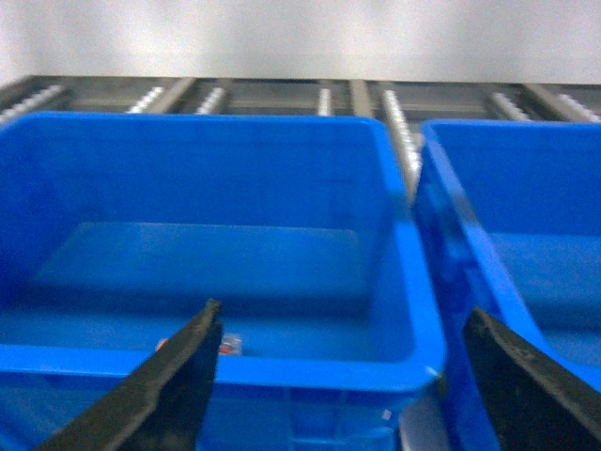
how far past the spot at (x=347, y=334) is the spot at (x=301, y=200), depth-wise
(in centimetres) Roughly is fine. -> 10 cm
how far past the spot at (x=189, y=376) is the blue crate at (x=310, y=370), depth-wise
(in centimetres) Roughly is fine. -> 10 cm
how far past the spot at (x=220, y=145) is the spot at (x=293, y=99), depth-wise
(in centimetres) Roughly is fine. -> 59 cm
